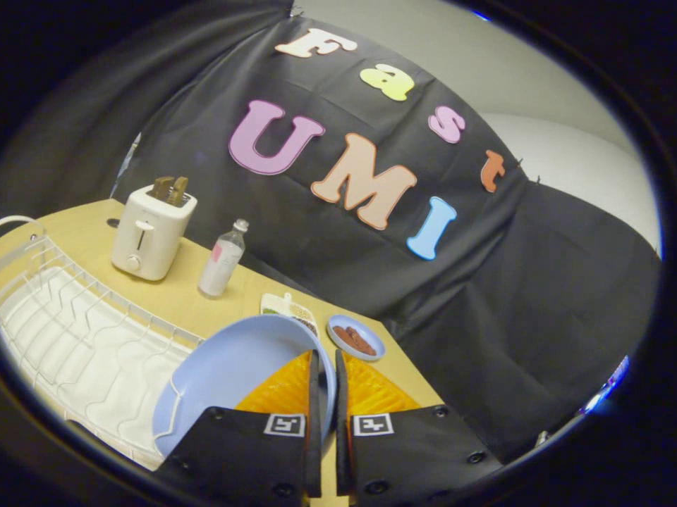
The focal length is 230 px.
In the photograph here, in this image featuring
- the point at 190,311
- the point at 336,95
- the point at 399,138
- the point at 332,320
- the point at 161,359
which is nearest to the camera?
the point at 161,359

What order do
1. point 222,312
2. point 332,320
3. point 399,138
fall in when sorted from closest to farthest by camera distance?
point 222,312
point 332,320
point 399,138

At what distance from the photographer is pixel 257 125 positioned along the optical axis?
28.21 inches

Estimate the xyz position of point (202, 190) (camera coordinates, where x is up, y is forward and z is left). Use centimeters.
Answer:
(27.9, 73.1, 50.7)

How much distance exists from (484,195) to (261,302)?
4.136 ft

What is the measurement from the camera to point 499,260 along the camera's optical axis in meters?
1.09

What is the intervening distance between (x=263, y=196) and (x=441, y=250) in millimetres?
856

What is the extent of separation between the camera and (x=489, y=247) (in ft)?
3.77

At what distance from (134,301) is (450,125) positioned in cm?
144.9

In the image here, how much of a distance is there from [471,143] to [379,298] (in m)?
1.08

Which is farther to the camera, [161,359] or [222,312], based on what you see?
[222,312]

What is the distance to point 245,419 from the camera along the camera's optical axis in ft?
0.18

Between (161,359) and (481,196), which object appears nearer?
(161,359)

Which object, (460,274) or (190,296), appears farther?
(460,274)

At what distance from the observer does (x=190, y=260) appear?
551 millimetres

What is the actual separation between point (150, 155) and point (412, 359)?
1.73 meters

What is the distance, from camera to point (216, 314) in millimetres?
427

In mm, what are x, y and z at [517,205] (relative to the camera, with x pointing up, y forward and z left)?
(368, 1133, -1169)

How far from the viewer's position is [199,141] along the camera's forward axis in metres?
0.67

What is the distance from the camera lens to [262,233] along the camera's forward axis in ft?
2.75

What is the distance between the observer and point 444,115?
89.7 cm

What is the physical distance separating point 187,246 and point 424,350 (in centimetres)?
126.5

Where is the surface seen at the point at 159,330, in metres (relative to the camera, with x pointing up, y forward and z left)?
(-0.139, 0.267, 0.286)
